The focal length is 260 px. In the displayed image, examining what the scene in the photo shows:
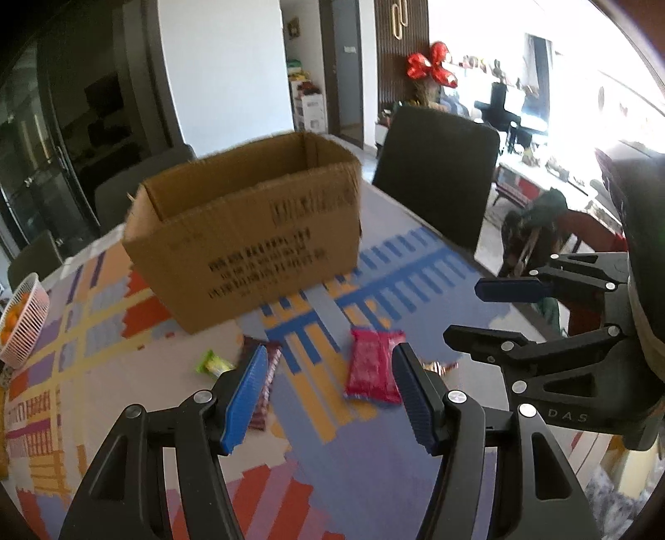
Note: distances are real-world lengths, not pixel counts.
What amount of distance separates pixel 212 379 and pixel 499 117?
4.02 meters

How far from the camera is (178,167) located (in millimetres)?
258

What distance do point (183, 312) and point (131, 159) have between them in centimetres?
272.4

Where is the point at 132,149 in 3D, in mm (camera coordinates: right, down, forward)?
(-1927, -1305, 1692)

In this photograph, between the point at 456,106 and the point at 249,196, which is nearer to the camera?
the point at 249,196

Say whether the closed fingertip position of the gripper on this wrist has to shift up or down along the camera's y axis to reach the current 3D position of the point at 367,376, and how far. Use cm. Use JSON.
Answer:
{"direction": "down", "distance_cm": 4.9}

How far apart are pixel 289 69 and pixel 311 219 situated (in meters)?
4.13

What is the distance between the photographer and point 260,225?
21.6cm

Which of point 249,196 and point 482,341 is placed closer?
point 482,341

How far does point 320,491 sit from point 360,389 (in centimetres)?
10.2

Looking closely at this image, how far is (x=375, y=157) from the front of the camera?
245.9 centimetres

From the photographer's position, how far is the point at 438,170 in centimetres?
63.4

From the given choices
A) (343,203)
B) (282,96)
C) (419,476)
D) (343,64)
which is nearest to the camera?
(419,476)

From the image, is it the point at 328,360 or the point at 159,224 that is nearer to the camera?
the point at 328,360

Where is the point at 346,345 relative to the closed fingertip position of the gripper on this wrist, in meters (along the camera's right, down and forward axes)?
(0.018, 0.031, 0.128)

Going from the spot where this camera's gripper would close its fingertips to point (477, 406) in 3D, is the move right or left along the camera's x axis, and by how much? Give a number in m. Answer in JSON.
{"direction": "right", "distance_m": 0.048}

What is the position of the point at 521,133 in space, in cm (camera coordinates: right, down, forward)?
(271.0, -210.0, 237.0)

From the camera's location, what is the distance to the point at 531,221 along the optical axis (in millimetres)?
410

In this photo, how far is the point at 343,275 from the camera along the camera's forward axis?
325mm

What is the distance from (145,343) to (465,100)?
3.93m

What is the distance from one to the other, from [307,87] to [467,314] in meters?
3.75

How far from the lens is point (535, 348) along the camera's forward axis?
8.6 centimetres

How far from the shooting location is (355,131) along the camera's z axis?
303.8 centimetres

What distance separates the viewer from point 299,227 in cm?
23.8

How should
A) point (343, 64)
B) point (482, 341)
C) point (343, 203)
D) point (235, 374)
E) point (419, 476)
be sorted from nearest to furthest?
point (235, 374) → point (482, 341) → point (419, 476) → point (343, 203) → point (343, 64)

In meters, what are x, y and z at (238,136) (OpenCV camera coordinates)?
(-0.481, -0.776, 1.131)

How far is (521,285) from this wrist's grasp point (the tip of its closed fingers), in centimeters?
13.3
